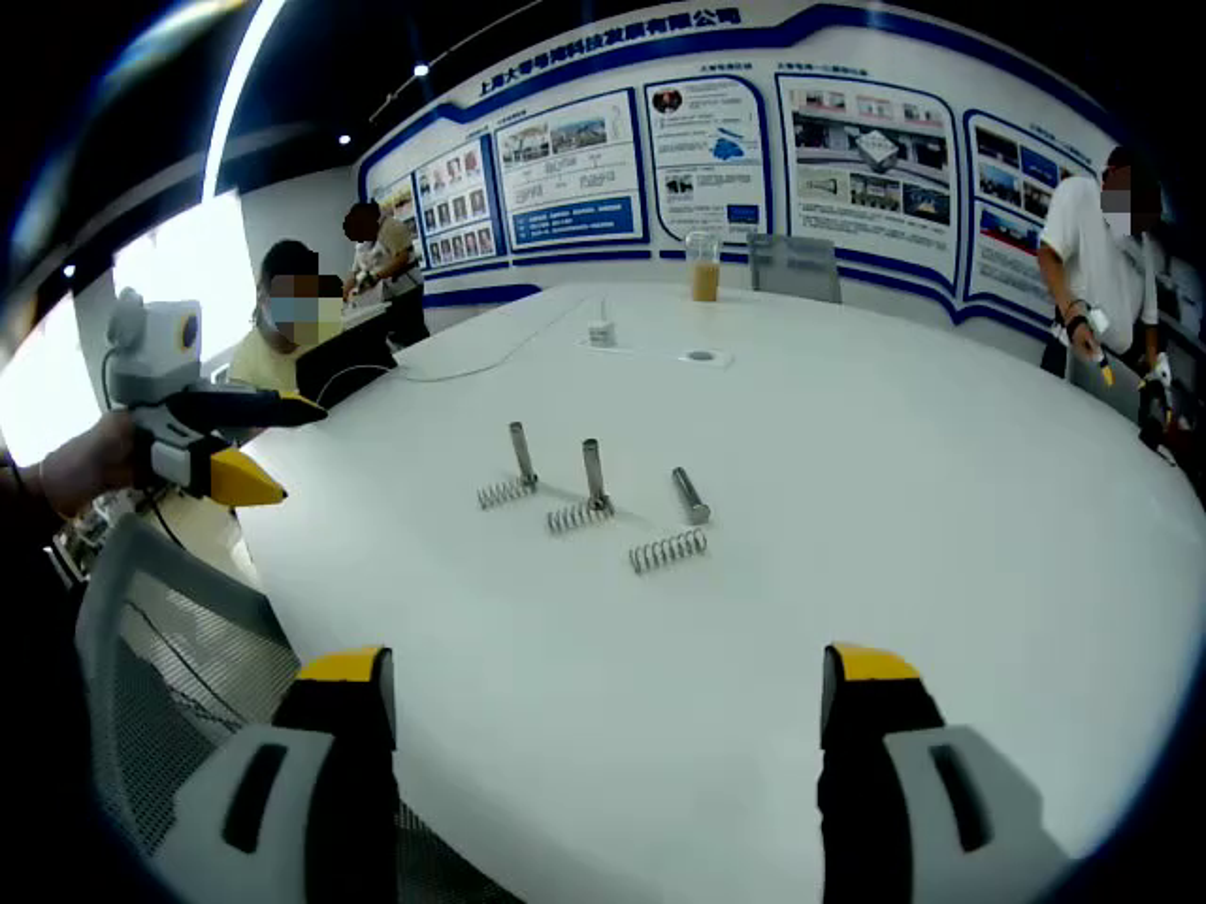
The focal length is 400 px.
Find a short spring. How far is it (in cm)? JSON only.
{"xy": [688, 545], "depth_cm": 26.4}
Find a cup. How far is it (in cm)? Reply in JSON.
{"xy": [701, 243], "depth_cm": 80.3}
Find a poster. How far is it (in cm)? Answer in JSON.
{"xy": [705, 136], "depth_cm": 156.4}
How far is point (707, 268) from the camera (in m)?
0.822
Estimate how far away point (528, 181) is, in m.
2.269
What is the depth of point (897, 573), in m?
0.219
